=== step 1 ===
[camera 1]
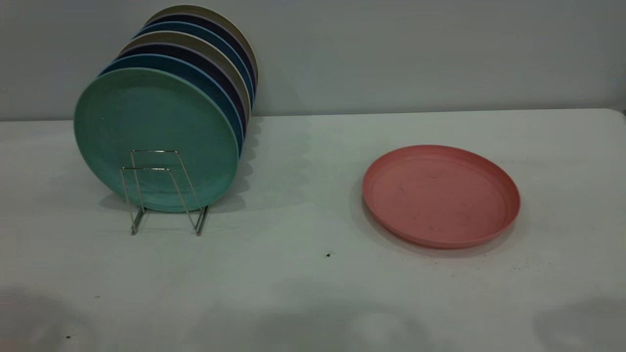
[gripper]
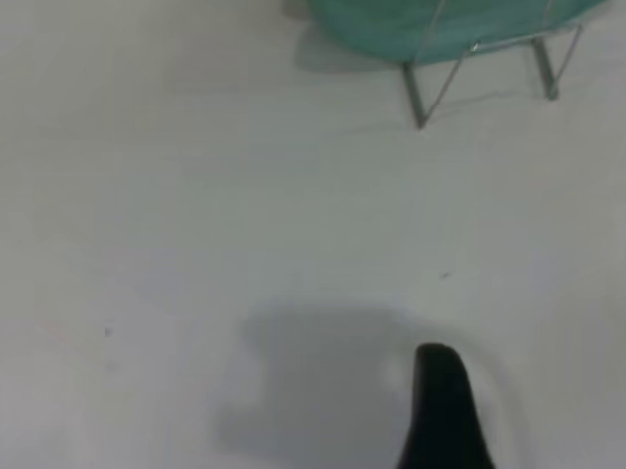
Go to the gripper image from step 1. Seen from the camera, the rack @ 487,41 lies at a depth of 43.6 cm.
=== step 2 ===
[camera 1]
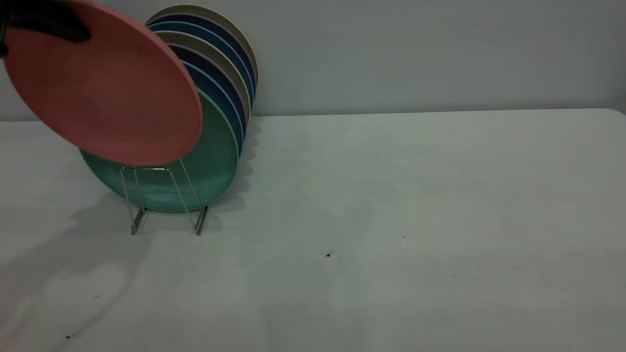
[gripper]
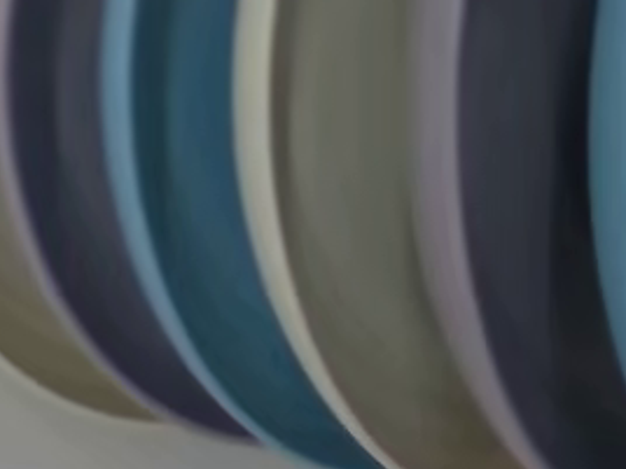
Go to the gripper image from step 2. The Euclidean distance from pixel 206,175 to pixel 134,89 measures 2.3 cm.
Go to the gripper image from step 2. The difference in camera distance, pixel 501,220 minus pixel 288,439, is -7.0 cm.
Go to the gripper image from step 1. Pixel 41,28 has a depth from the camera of 47.6 cm.
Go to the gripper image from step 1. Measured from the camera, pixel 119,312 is 43.9 cm away.
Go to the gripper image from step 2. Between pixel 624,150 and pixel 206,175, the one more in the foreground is pixel 624,150.
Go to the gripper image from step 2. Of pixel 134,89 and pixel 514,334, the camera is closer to pixel 514,334.
